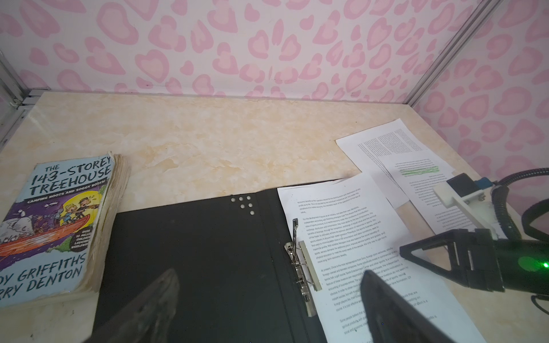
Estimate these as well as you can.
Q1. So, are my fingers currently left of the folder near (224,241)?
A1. No.

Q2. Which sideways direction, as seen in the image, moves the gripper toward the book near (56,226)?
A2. left

